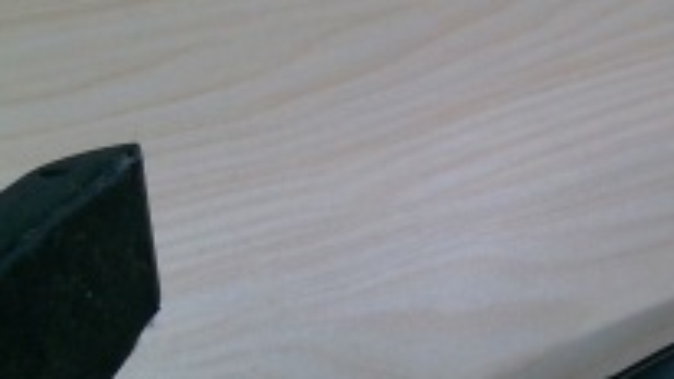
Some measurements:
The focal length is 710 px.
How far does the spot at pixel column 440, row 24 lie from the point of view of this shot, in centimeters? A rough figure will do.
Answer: 27 cm or so.
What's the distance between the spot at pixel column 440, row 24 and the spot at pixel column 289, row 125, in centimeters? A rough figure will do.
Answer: About 8 cm, straight-line.
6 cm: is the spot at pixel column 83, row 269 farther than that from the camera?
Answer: yes
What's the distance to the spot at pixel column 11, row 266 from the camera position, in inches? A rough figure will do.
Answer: Maybe 3 in.
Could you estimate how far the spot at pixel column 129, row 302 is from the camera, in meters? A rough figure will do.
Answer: Roughly 0.10 m from the viewpoint.
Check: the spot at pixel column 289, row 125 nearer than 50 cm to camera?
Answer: yes
